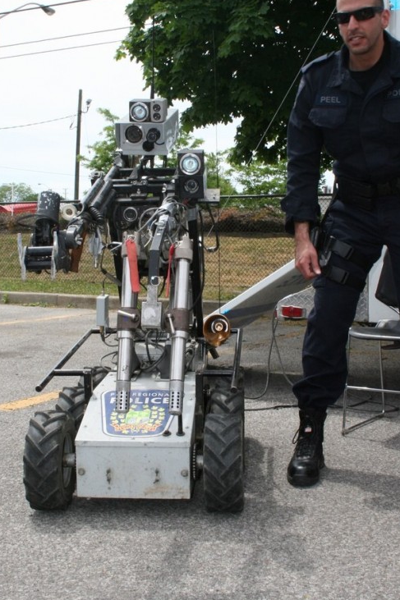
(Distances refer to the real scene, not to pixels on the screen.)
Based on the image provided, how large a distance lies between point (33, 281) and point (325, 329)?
11.2 metres

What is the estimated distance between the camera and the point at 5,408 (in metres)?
5.00

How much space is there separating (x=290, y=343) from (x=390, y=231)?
463 cm

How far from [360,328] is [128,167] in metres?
1.72

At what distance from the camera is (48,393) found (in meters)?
5.45

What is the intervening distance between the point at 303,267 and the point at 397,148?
2.18 ft

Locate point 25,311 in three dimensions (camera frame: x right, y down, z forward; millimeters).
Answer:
(-2454, 162, 10826)

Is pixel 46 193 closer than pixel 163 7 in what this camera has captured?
Yes

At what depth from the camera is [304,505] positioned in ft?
10.8

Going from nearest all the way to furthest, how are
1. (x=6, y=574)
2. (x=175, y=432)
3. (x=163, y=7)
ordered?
1. (x=6, y=574)
2. (x=175, y=432)
3. (x=163, y=7)

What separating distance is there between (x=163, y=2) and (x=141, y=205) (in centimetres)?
679

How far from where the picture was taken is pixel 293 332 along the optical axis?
8.92 meters

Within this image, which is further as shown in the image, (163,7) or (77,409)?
(163,7)

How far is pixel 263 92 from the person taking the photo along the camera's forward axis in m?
10.0

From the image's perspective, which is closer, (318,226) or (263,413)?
(318,226)

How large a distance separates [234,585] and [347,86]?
211 cm

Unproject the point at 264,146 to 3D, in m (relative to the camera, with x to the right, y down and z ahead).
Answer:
(1.00, -2.36, 11.78)

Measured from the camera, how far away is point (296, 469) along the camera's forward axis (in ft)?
11.6

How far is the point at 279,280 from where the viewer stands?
463cm

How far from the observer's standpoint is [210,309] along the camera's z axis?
10.3m

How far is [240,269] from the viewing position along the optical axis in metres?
11.9

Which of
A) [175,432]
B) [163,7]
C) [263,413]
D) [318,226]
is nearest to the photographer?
[175,432]

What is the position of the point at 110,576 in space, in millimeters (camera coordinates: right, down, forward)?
(-300, 925, 2610)
